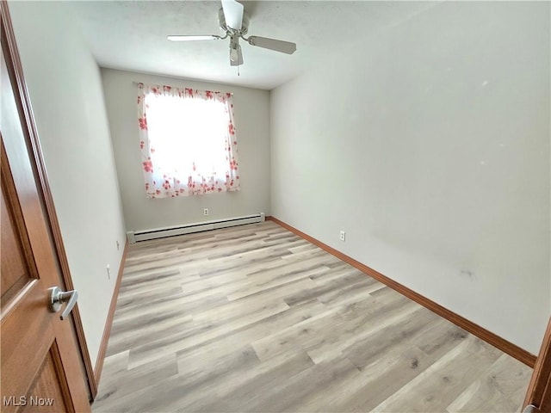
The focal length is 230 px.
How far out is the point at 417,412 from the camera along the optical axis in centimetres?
114

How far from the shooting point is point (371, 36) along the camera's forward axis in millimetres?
2051

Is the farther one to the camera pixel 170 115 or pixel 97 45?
pixel 170 115

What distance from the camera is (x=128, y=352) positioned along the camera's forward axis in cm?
148

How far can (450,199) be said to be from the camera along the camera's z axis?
5.49 feet

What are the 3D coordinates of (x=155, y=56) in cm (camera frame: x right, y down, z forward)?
(-126, -157, 240)

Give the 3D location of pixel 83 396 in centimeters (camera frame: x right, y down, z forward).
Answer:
(-69, 68, 82)

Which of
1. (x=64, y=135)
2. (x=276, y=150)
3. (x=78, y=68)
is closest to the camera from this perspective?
(x=64, y=135)

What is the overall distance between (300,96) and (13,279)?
10.4ft

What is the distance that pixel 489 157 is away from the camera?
146cm

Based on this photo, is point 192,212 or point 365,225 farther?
point 192,212

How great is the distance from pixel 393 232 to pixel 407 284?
1.54 feet

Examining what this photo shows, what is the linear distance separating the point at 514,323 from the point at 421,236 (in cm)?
73

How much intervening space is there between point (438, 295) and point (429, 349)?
0.50m

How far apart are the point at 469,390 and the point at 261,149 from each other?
354 centimetres

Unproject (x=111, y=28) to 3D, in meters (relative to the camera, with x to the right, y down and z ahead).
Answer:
(-1.35, -1.46, 1.89)

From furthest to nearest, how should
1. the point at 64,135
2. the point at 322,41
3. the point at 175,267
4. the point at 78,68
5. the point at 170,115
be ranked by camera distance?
1. the point at 170,115
2. the point at 175,267
3. the point at 322,41
4. the point at 78,68
5. the point at 64,135

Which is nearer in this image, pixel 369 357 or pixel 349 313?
pixel 369 357

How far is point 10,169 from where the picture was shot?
54cm

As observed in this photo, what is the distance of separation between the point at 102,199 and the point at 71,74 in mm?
938

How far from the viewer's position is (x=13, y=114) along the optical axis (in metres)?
0.59

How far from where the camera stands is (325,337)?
5.26 ft

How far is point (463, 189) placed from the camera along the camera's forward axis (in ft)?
5.25
